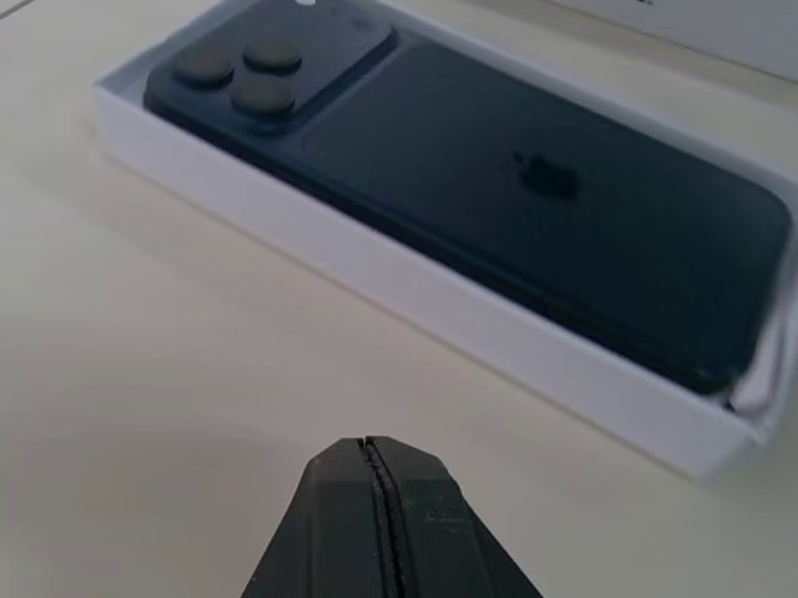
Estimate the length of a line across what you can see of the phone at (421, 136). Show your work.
Physical span ≈ 16.2 cm
Endpoints: (211, 31), (767, 309)
Span in pixels = √((767 − 211)² + (309 − 31)²) = 622 px
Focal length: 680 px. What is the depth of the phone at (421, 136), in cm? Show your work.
Depth = focal length × physical span / span in pixels = 680 × 16.2 / 622 = 17.7 cm
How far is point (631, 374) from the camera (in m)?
0.143
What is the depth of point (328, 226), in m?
0.166
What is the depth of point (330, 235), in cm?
16.7
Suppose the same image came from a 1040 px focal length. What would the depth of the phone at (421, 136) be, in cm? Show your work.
Depth = focal length × physical span / span in pixels = 1040 × 16.2 / 622 = 27.1 cm
